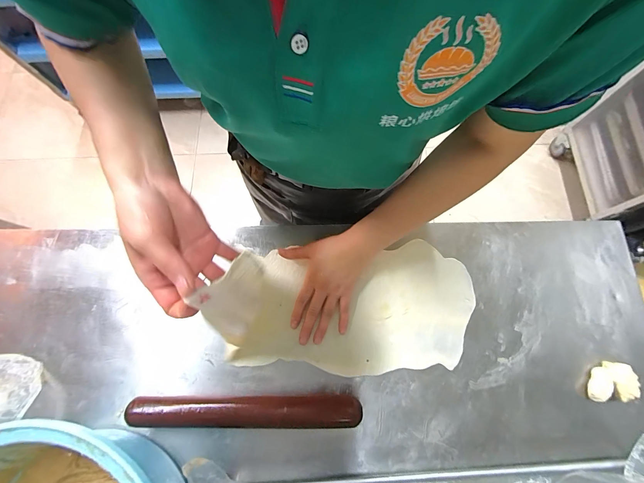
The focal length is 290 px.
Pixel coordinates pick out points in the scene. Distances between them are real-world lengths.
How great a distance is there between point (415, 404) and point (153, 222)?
16.28 inches

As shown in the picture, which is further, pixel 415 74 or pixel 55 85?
pixel 55 85

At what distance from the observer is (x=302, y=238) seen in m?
0.49

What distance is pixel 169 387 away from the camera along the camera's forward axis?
435mm

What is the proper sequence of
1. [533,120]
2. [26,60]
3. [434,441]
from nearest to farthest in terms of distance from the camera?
1. [533,120]
2. [434,441]
3. [26,60]

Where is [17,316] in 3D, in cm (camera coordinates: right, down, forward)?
(-50.9, 12.5, 47.8)

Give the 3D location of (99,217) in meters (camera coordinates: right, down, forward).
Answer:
(-1.194, -0.132, 1.539)

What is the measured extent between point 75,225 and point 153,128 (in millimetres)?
1704

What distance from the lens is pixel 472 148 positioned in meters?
0.31

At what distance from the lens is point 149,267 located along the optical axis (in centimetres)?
24.5

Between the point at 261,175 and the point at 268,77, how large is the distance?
0.25 meters

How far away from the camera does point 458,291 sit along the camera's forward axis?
17.78 inches

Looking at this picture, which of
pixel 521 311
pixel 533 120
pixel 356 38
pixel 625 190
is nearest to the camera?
pixel 356 38

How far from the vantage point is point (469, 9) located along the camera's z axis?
141 millimetres

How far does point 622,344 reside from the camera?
0.43 metres

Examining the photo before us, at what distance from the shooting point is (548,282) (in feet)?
1.52

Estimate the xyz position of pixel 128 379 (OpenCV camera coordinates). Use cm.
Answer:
(-30.0, 21.3, 44.4)

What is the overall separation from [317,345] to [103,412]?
33.6 centimetres

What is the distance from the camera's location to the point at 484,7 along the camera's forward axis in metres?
0.14

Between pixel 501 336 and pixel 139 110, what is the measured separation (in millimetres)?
549

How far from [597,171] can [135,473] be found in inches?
67.33

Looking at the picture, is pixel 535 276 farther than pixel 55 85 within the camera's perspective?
No

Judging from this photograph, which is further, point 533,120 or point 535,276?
point 535,276
